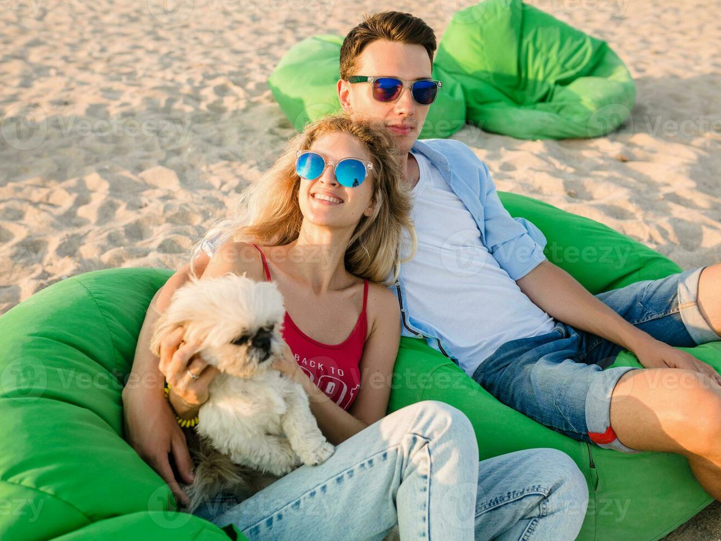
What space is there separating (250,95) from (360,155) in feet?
14.4

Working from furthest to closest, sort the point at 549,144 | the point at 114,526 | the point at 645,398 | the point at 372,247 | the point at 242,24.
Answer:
the point at 242,24, the point at 549,144, the point at 372,247, the point at 645,398, the point at 114,526

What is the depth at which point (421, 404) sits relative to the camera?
1945 millimetres

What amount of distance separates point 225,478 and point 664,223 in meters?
3.78

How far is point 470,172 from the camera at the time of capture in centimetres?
302

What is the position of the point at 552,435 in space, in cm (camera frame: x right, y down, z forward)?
(75, 64, 235)

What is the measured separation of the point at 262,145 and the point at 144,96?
1.62 metres

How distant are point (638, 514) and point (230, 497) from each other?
1.55 meters

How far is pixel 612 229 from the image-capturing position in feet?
12.0

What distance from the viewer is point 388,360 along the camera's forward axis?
247 centimetres

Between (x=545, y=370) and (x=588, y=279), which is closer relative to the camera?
(x=545, y=370)

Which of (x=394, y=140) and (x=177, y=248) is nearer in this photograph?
(x=394, y=140)

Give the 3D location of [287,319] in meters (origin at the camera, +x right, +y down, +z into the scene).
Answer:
(-0.28, 0.19, 2.30)

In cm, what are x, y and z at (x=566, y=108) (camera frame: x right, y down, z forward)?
(200, -157, 586)

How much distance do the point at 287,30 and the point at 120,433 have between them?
25.7 feet

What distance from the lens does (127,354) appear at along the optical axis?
2.39m

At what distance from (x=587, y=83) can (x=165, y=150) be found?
412cm

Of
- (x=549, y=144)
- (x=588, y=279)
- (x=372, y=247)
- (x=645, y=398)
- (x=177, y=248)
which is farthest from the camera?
(x=549, y=144)

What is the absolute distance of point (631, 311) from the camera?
9.44 feet

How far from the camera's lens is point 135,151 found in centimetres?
528

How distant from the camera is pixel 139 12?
9189mm

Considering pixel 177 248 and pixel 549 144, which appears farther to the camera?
pixel 549 144

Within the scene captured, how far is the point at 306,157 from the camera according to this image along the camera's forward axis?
2379 mm
